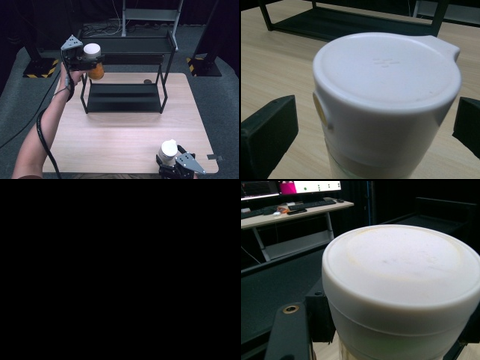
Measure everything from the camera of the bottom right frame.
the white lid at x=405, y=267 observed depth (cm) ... 6.2
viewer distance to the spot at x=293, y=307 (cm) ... 7.5
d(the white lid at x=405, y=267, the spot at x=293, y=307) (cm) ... 5.2
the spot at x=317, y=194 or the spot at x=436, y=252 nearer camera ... spot at x=436, y=252
